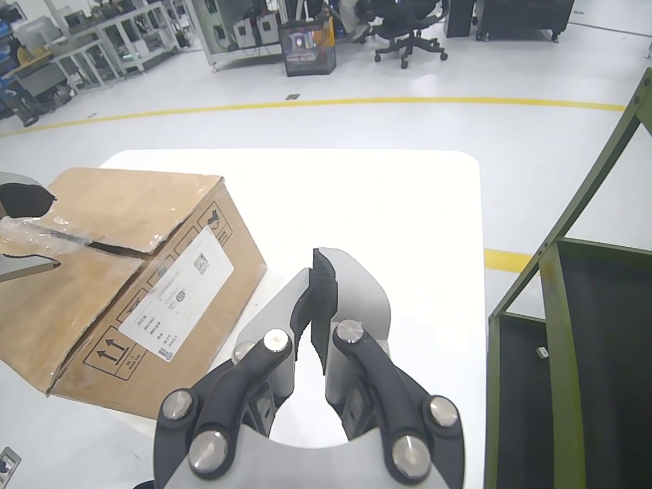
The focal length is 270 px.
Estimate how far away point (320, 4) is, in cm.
245.4
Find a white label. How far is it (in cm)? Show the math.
Position in the image: (162, 322)
Edges: (142, 346), (222, 248)
Apparent span = √((222 − 142)² + (346 − 248)²) = 127 px
True span ≈ 12.9 cm
Depth = focal length × true span / apparent span = 270 × 12.9 / 127 = 27.4 cm
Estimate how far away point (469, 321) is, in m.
0.311
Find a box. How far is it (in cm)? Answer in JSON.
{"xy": [159, 270], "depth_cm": 25.1}
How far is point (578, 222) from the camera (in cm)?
106.4
